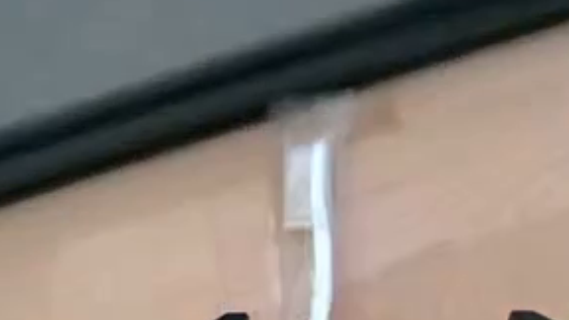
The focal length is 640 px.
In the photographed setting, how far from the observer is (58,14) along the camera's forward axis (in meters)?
1.276

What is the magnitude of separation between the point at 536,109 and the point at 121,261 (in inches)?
6.32

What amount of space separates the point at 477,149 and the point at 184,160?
10.8 cm

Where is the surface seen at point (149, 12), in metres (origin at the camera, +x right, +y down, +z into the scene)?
(-0.254, -0.275, 1.251)

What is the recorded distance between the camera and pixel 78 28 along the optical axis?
1257 millimetres

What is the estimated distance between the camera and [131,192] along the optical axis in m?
0.241

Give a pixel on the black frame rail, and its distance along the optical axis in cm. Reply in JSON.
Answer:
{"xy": [271, 54], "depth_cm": 25.1}

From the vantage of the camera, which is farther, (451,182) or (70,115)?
(70,115)

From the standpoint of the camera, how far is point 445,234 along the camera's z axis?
0.219 metres

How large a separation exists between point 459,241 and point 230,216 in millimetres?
82

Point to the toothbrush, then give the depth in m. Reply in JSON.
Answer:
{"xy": [309, 287], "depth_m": 0.214}

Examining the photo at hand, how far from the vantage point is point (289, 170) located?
0.233 metres

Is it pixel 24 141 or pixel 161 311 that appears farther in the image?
pixel 24 141

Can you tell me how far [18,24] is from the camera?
1.276 metres

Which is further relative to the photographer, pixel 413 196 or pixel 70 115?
pixel 70 115

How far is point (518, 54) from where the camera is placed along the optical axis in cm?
24.2

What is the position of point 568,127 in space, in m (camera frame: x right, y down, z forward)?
(0.102, -0.012, 0.228)

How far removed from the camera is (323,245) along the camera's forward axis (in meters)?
0.217

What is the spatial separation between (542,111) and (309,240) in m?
0.098
